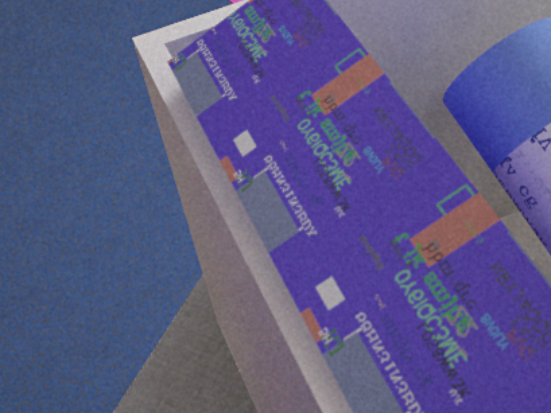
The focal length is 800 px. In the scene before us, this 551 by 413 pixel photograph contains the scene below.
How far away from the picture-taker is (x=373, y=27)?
374 mm

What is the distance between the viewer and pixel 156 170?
1535 millimetres

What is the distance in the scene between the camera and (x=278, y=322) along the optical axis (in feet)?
0.778

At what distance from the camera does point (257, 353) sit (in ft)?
1.072

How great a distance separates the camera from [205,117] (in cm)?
28.2

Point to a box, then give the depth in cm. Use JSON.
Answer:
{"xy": [441, 326], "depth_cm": 21.1}
